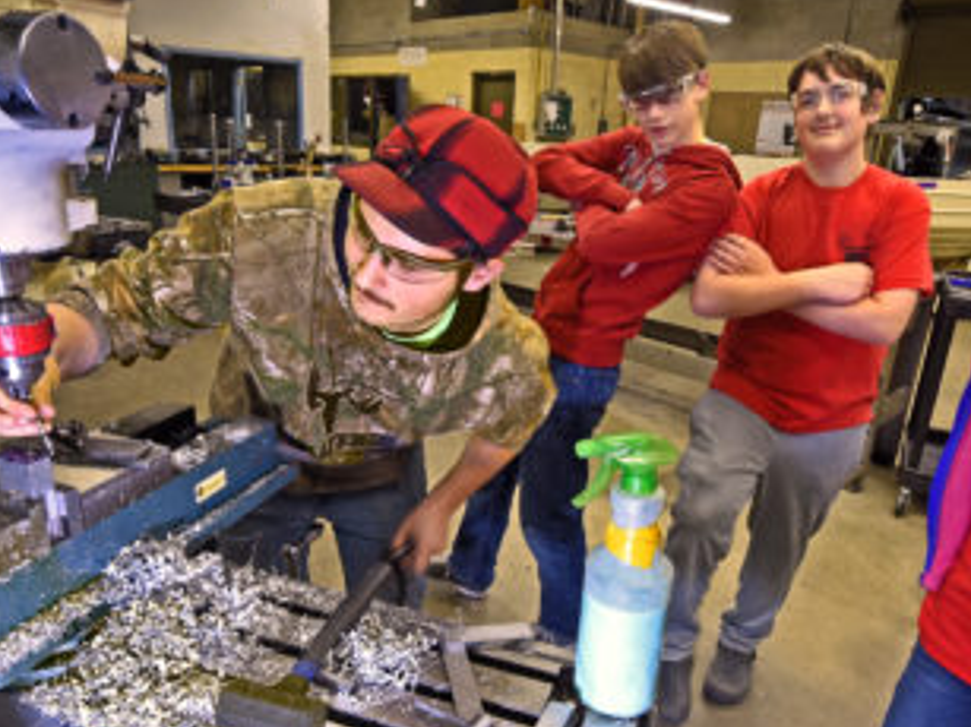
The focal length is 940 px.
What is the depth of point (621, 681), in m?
0.82
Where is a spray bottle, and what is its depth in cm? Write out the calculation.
Position in the image: (624, 576)
Edge pixels: (618, 715), (630, 434)
Size in the image = √((630 - 618)² + (715 - 434)²) = 281 px
Real size ≈ 24.6 cm
Distance = focal length × real size / size in the image = 940 × 24.6 / 281 = 82.3 cm
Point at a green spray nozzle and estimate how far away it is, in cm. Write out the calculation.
Position in the image: (624, 463)
Edge pixels: (570, 500), (675, 450)
Size in the image = √((675 - 570)² + (500 - 450)²) = 116 px
Real size ≈ 10.2 cm
Distance = focal length × real size / size in the image = 940 × 10.2 / 116 = 82.7 cm
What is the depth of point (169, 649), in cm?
88.4
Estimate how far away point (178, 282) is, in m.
1.24
